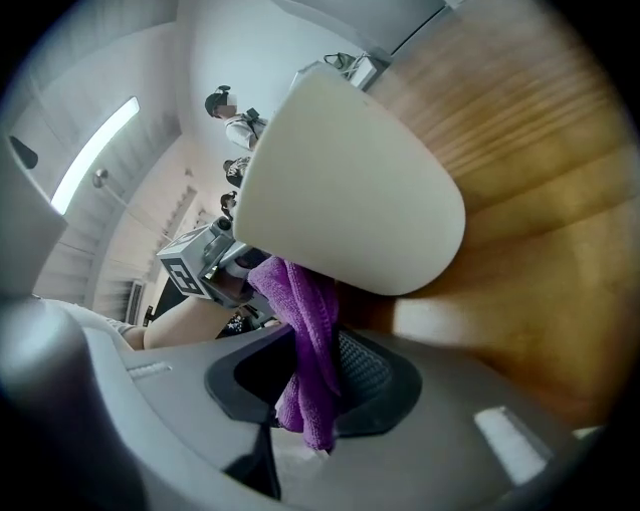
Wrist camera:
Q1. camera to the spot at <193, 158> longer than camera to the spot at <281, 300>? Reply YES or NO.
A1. YES.

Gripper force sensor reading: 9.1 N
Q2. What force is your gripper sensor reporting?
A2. My gripper force sensor is reporting 9.1 N.

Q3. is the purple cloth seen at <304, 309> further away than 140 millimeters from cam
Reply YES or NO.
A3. NO.

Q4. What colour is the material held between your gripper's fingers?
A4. Purple

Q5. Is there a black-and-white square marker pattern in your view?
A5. Yes, there is.

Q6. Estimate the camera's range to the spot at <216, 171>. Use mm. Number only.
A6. 2393

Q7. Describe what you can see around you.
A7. My gripper is holding a bunched-up cloth, with a large pale, smooth, rounded panel just beyond it. A wooden surface fills the right side, and several people are in the background on the left. A long bright light is overhead in the white room.

